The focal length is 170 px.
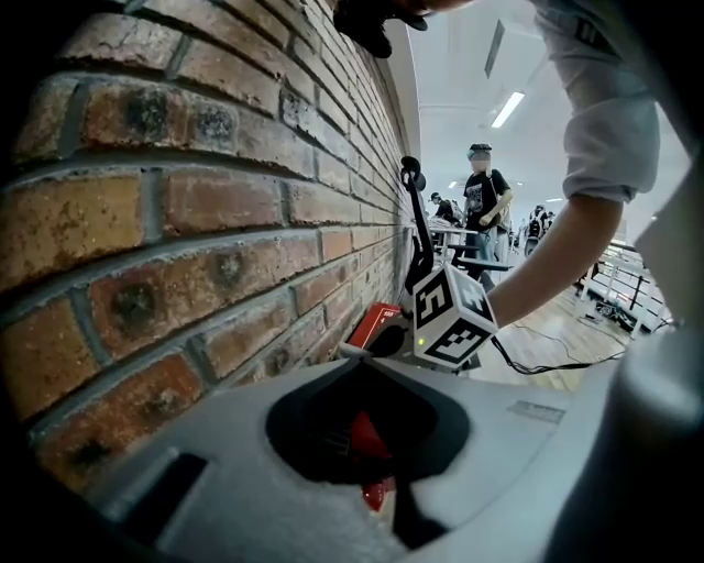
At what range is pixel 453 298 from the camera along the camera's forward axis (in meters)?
0.133

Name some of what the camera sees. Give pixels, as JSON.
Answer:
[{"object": "box", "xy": [382, 319]}]

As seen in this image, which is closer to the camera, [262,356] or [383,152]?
[262,356]

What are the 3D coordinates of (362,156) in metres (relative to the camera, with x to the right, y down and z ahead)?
(0.018, -0.306, 0.360)

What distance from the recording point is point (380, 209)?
56.0 cm

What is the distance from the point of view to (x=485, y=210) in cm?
116.2

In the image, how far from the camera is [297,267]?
0.201 metres

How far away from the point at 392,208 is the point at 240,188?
2.546 ft

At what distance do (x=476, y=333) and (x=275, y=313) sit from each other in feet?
0.680

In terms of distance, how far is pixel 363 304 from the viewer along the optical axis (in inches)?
18.90

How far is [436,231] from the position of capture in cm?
125.1

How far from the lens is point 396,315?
25.2 cm

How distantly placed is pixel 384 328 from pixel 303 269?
0.500 feet

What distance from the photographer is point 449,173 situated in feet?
10.358

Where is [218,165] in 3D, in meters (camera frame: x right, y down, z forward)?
(-0.106, -0.088, 0.092)

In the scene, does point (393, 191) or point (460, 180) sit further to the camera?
point (460, 180)

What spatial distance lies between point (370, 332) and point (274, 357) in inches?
8.68

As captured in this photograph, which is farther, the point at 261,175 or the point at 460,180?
the point at 460,180
